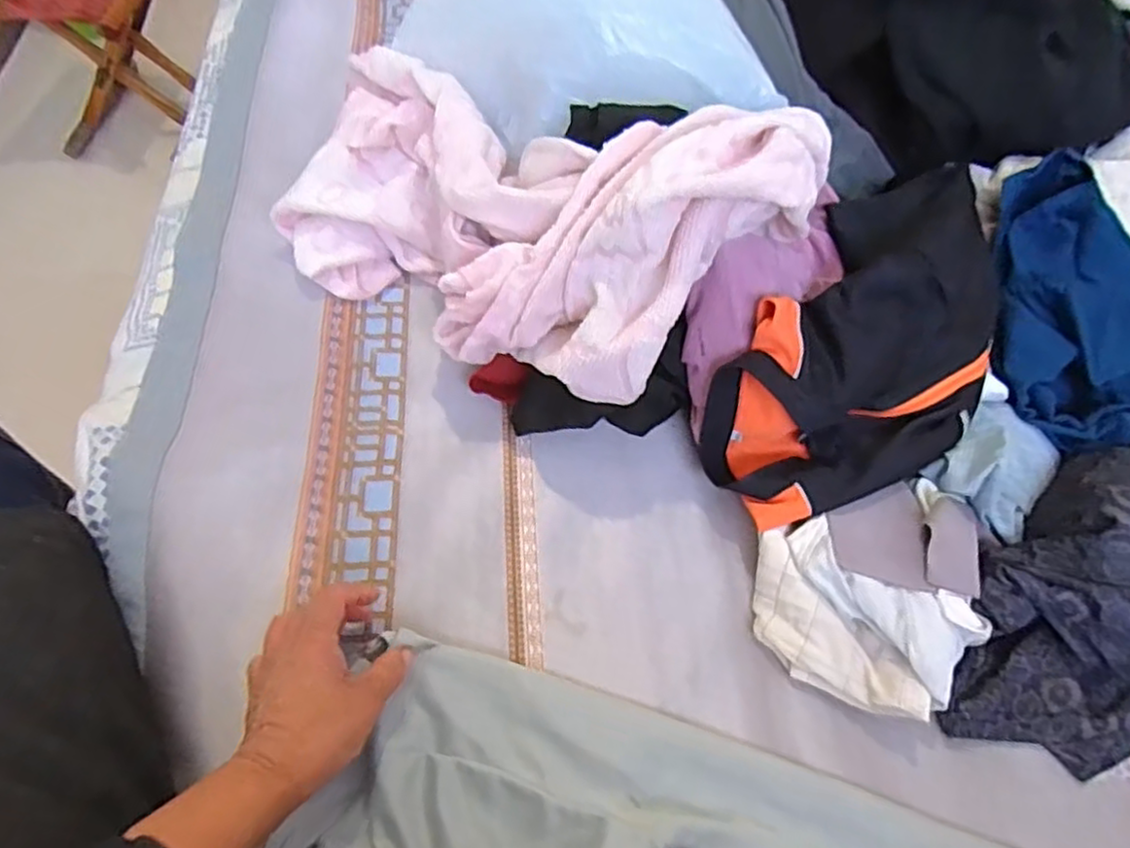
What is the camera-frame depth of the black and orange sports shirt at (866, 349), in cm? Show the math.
Edges: (969, 172), (730, 490)
True span across the view ~ 33.2 cm
Span in the image = sqrt((969 - 730)**2 + (490 - 172)**2) = 398 px
Focal length ~ 700 px
Distance = focal length * true span / span in the image = 700 * 33.2 / 398 = 58.4 cm
